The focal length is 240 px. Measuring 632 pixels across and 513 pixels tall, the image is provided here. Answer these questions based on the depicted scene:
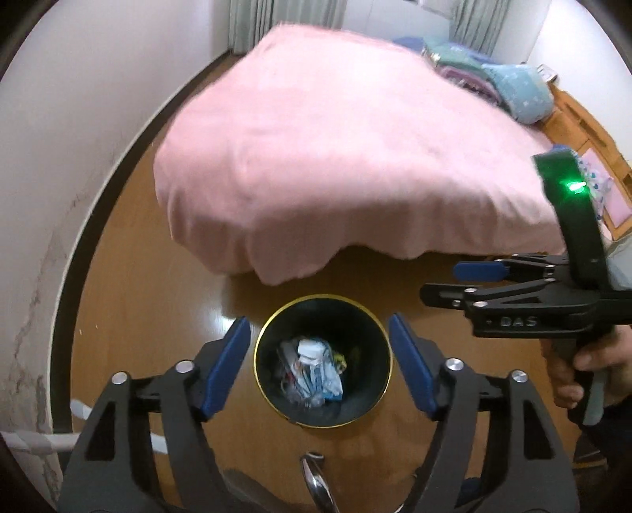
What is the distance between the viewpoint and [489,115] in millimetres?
812

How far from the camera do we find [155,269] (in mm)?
636

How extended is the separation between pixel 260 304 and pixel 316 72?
0.712 metres

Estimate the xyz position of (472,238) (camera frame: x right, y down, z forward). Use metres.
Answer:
(0.349, -0.041, 0.465)

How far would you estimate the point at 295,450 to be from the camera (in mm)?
467

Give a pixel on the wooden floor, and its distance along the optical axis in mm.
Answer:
(130, 284), 594 mm

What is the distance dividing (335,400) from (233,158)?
519mm

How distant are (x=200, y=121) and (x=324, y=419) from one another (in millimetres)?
598

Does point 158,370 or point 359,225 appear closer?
point 359,225

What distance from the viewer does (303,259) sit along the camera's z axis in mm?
429

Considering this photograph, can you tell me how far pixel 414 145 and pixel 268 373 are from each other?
0.541 meters

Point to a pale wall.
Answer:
(59, 157)

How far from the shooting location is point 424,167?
374mm

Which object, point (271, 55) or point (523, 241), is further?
point (271, 55)

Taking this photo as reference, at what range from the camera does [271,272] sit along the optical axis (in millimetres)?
441

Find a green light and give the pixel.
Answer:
[572,184]

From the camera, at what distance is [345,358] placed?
559 mm

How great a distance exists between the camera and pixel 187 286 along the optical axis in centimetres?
63.0

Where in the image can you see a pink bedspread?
[339,157]

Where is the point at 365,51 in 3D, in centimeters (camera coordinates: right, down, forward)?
(24.5, -102.8, 87.9)

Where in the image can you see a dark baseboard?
(63, 315)

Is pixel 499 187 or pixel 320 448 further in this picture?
pixel 320 448
